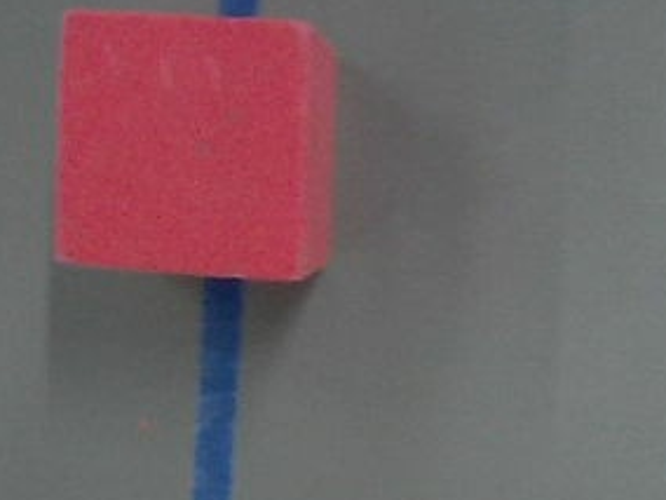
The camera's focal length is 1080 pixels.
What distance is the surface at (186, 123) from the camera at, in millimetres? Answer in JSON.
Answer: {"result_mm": 212}
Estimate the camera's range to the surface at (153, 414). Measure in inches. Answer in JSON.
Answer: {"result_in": 10.5}
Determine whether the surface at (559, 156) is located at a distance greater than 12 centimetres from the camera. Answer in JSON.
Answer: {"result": true}
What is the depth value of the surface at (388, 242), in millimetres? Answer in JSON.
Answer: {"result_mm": 258}
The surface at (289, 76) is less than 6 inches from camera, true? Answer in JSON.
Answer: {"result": false}
